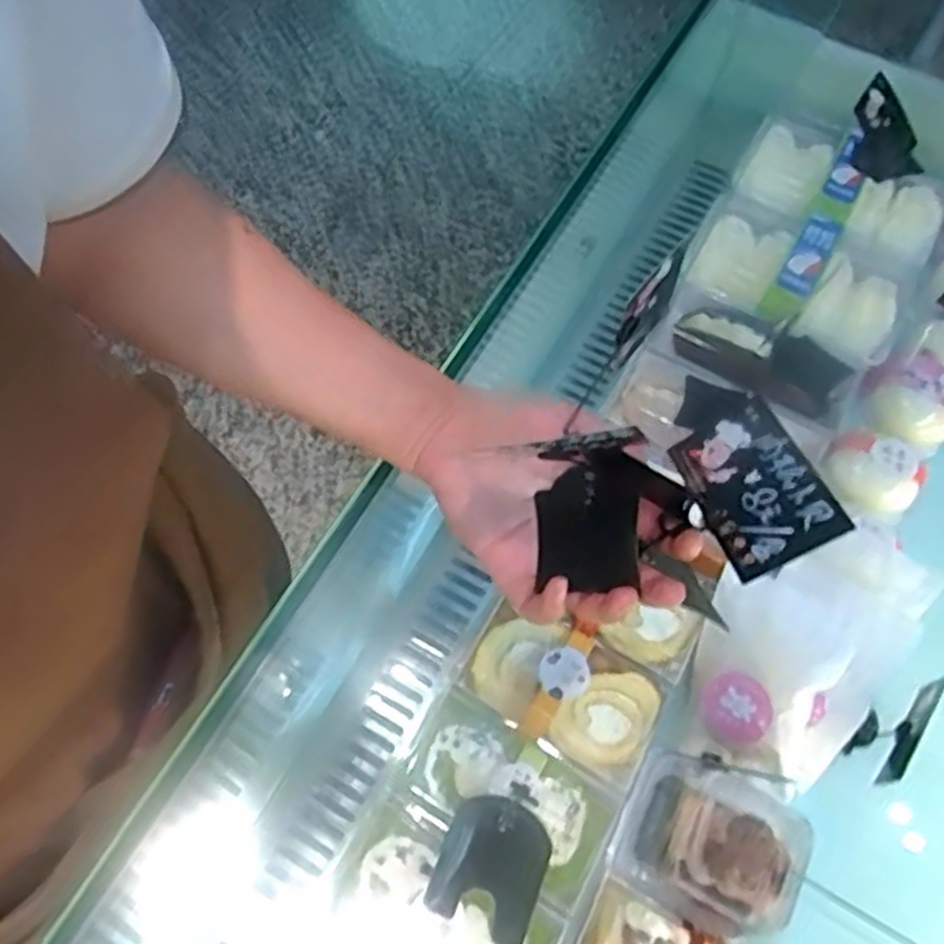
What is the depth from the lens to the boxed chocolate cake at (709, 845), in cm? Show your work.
Edge pixels: (623, 812), (802, 886)
Real size across the view ≈ 13.5 cm
Size in pixels = √((802 − 623)² + (886 − 812)²) = 194 px
Focal length ≈ 830 px
Depth = focal length × real size ÷ size in pixels = 830 × 13.5 ÷ 194 = 57.8 cm
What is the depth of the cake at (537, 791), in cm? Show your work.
Edge pixels: (428, 745), (597, 854)
Real size across the view ≈ 14.4 cm
Size in pixels = √((597 − 428)² + (854 − 745)²) = 201 px
Depth = focal length × real size ÷ size in pixels = 830 × 14.4 ÷ 201 = 59.5 cm
